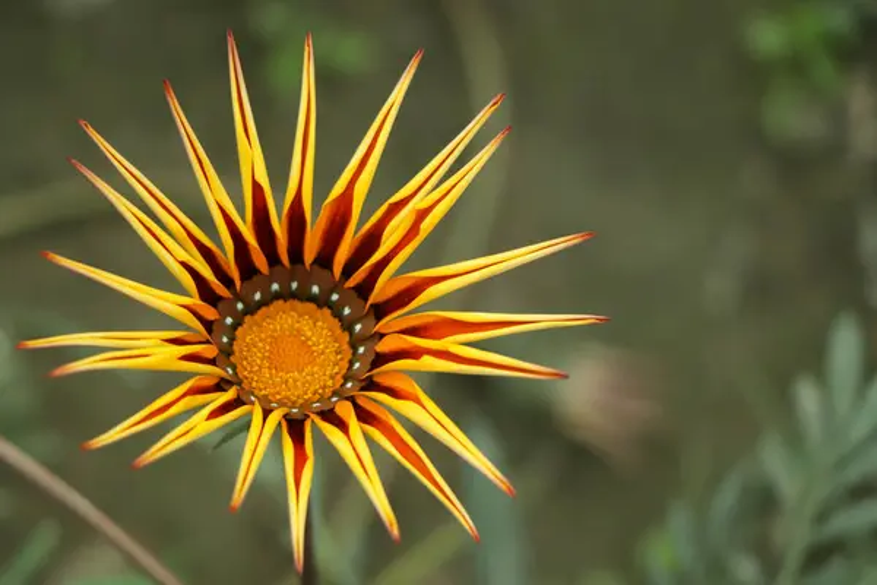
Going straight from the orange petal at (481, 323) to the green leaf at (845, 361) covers 12.8 cm.
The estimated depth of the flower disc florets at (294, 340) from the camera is 22.9 cm.
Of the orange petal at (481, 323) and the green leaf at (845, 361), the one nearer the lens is the orange petal.
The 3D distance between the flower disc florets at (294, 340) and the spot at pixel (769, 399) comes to 22.2 cm.
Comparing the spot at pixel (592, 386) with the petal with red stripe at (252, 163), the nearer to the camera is the petal with red stripe at (252, 163).
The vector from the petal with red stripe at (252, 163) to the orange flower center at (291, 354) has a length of 3.3 cm.
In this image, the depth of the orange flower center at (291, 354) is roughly 22.4 cm.
